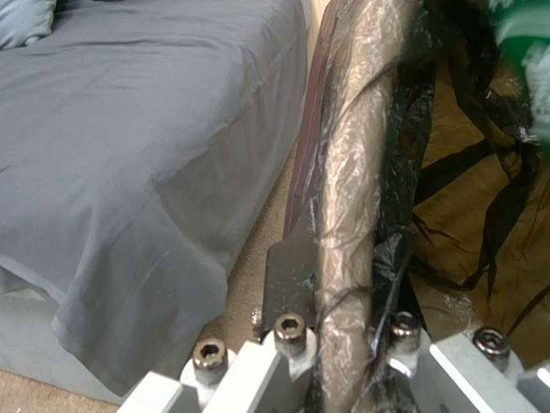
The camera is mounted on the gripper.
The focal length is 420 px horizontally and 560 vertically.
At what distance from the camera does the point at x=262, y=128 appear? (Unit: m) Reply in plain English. 0.693 m, roughly.
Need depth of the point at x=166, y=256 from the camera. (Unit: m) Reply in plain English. It's about 0.465 m away.
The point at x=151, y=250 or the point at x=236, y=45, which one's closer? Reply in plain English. The point at x=151, y=250, it seems.
